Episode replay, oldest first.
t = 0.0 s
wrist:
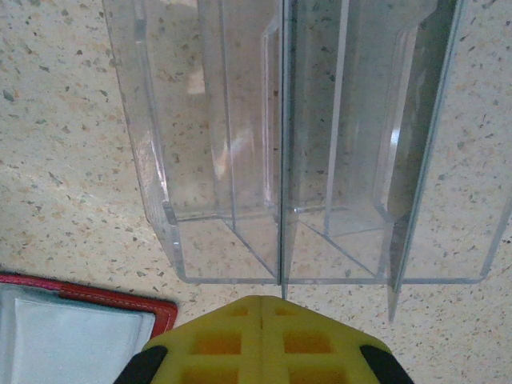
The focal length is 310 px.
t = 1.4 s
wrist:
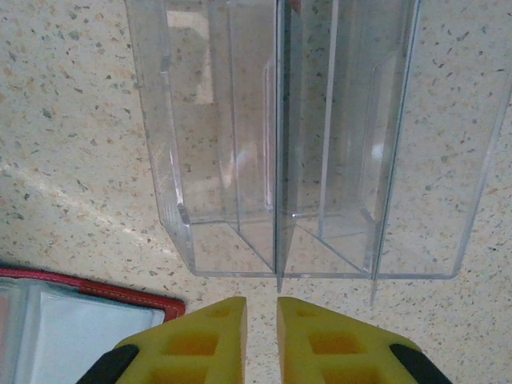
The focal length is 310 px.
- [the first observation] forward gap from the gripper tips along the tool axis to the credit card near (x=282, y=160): 2.4 inches
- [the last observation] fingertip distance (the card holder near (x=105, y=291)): 4.5 inches
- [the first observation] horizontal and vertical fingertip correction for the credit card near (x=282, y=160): 0.4 inches right / 1.0 inches up
